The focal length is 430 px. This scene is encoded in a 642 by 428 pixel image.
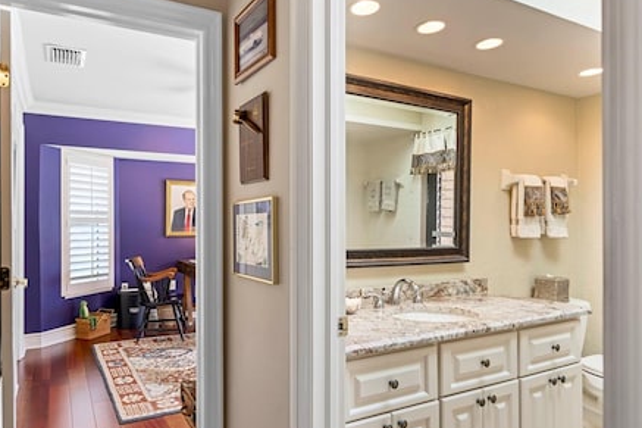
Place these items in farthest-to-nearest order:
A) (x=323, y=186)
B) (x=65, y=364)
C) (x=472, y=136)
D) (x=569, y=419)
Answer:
(x=65, y=364), (x=472, y=136), (x=569, y=419), (x=323, y=186)

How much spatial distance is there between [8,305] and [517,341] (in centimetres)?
212

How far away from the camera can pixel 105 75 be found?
11.7 ft

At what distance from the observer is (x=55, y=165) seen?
429 centimetres

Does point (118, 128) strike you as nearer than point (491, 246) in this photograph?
No

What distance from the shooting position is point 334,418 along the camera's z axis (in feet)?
4.44

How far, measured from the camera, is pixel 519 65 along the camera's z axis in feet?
8.72

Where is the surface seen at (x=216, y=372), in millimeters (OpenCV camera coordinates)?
(-460, 693, 1824)

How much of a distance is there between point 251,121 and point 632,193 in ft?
4.08

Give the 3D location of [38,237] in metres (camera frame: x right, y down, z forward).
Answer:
(-2.93, 0.24, 4.11)

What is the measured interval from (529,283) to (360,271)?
132cm

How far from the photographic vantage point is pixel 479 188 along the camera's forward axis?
277cm

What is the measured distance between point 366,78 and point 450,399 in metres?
1.57

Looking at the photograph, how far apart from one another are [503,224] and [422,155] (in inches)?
29.2

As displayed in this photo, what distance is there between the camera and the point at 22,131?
3754 mm

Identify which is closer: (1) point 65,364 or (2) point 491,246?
(2) point 491,246

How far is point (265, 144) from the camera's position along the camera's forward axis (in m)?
1.54

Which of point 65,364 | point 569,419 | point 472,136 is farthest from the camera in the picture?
point 65,364

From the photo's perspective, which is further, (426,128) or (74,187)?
(74,187)

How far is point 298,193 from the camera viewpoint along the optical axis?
136 cm

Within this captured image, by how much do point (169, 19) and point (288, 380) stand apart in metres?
1.46

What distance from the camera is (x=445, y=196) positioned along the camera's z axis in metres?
2.62

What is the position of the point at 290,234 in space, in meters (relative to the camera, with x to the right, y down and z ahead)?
(-0.11, 0.07, 1.41)
